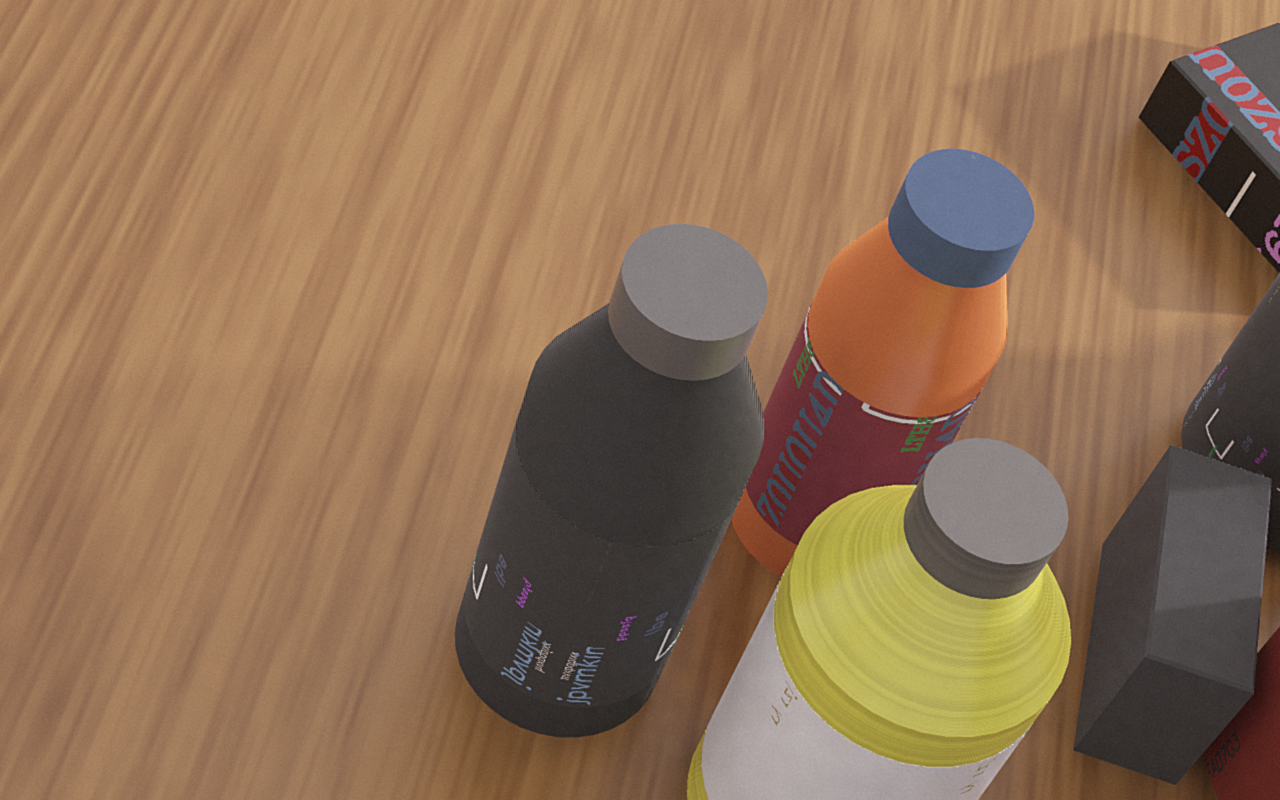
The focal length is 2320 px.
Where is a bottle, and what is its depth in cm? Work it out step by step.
Pixel: (889, 349)
Edge pixels: (802, 325), (970, 409)
Apparent size = √((970 − 802)² + (409 − 325)²) = 188 px
True size ≈ 4.4 cm
Distance = focal length × true size / apparent size = 2320 × 4.4 / 188 = 54.3 cm
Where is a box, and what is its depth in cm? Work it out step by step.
Pixel: (1175, 616)
Edge pixels: (1155, 777), (1201, 455)
Apparent size = √((1201 − 1155)² + (777 − 455)²) = 325 px
True size ≈ 8.2 cm
Distance = focal length × true size / apparent size = 2320 × 8.2 / 325 = 58.5 cm
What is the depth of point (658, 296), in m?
0.458
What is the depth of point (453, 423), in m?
0.606
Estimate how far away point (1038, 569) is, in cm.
45.8
